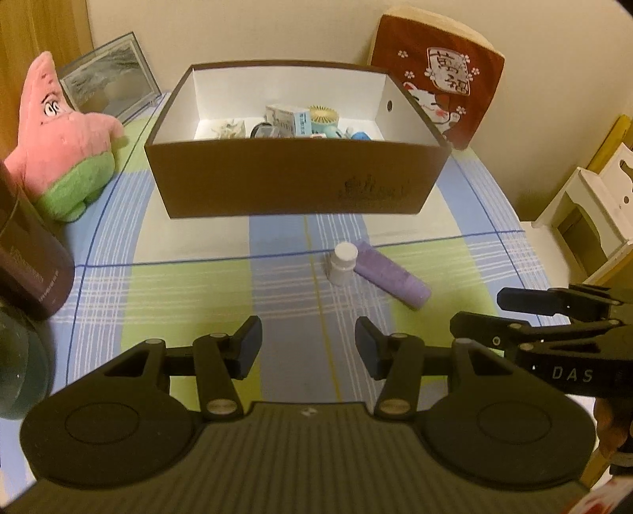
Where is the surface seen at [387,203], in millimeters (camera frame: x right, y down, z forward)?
(102, -62, 374)

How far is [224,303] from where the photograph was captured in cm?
30.0

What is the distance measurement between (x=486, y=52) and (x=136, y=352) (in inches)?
22.31

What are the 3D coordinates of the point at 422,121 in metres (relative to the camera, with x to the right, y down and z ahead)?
(0.155, -0.179, 0.358)

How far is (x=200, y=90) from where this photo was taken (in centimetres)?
43.2

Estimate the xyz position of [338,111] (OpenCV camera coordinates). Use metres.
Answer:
(0.055, -0.258, 0.503)

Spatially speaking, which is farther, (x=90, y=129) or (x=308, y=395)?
(x=90, y=129)

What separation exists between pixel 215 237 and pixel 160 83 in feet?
1.53

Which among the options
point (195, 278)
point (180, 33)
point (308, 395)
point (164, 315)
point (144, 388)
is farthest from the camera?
point (180, 33)

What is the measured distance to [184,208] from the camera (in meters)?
0.34

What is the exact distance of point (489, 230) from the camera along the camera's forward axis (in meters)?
0.40

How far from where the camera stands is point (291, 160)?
0.977ft

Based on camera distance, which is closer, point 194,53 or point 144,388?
point 144,388

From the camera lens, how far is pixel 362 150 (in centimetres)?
29.5

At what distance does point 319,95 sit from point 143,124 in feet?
1.12

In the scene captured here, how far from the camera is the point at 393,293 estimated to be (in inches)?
12.34

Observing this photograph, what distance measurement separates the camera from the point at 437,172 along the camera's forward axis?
0.33 meters

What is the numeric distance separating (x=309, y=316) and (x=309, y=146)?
0.17 meters

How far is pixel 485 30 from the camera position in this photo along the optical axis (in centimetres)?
49.4

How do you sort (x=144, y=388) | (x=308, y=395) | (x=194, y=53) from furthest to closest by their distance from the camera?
(x=194, y=53) > (x=308, y=395) > (x=144, y=388)

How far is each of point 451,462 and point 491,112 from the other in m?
0.99

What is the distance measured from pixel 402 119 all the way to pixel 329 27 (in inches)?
12.02

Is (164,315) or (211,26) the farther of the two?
(211,26)
